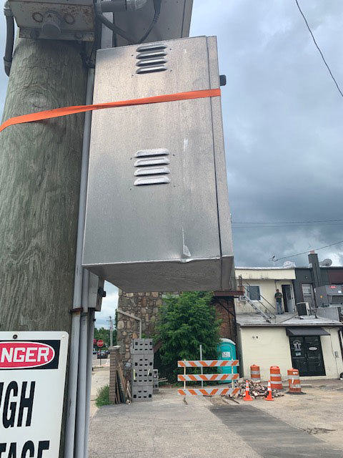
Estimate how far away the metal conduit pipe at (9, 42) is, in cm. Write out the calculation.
Edge pixels: (8, 1), (7, 76)
Real size ≈ 34.1 cm
Size in pixels = √((8 - 7)² + (76 - 1)²) = 75 px
Focal length ≈ 340 px
Distance from the camera = focal length · real size / size in pixels = 340 · 34.1 / 75 = 154.6 cm
